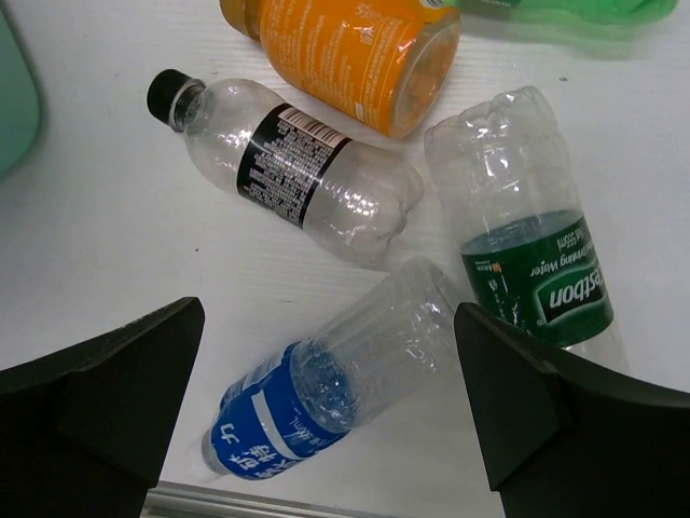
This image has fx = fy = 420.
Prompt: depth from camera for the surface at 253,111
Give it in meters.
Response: 0.215 m, roughly.

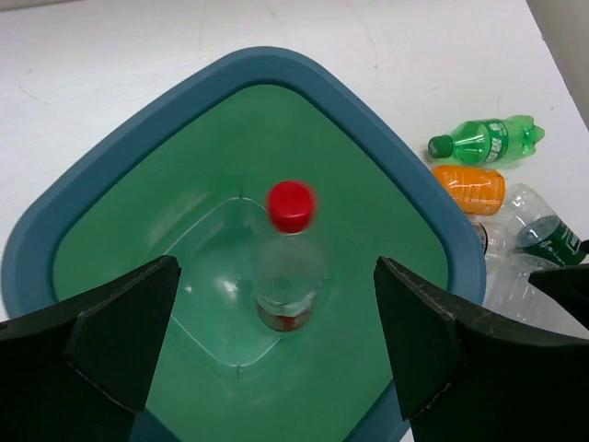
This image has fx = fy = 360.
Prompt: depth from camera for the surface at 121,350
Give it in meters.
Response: 0.101 m, roughly.

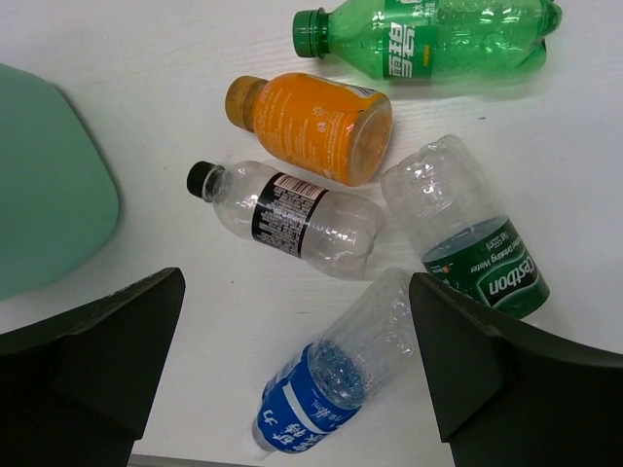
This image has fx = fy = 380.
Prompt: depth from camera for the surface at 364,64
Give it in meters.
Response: 0.253 m, roughly.

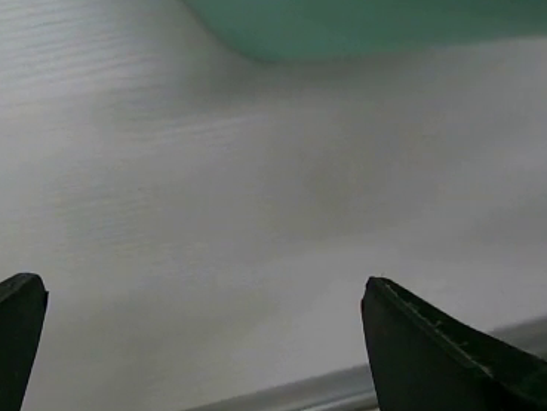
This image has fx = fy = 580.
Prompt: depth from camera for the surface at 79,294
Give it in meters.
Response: 0.315 m, roughly.

